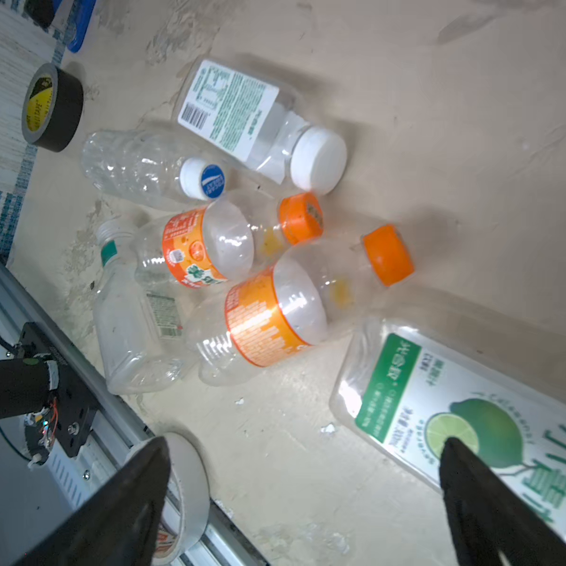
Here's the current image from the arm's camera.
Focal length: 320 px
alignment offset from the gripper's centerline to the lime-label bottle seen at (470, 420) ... 3.1 in to the right; 1.3 in down
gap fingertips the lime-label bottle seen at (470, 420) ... 3.7 in
